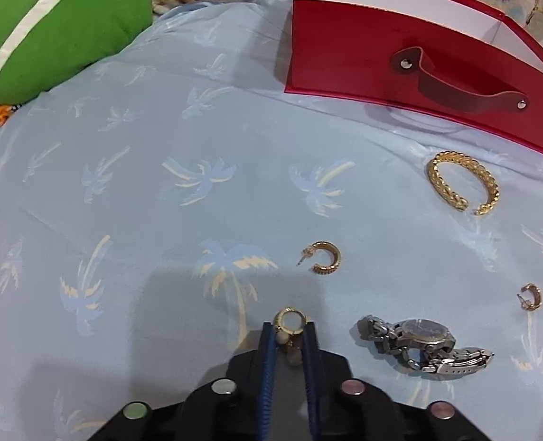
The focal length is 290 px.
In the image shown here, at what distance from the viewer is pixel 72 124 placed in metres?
0.241

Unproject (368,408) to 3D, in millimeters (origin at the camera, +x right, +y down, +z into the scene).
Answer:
(25, 49, 62)

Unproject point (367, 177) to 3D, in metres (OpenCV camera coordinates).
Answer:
(0.061, -0.029, 0.181)

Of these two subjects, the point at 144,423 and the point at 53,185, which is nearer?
the point at 144,423

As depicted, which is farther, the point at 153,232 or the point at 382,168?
the point at 382,168

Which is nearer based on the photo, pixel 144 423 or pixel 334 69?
pixel 144 423

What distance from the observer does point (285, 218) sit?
0.162 metres

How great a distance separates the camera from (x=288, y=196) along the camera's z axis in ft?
0.561

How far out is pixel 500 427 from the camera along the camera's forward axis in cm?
8.5

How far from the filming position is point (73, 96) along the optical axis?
0.938ft

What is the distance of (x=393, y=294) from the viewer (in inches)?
5.26

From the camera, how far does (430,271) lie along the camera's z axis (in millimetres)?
140

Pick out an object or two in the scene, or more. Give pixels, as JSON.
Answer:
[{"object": "green plush cushion", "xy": [51, 23]}, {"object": "gold ring", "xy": [288, 320]}]

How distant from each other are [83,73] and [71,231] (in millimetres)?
326

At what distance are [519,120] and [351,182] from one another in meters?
0.219

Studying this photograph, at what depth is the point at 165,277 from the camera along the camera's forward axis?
0.141 metres

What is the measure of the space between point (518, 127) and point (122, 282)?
37.0 centimetres

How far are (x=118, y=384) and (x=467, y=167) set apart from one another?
0.270 m
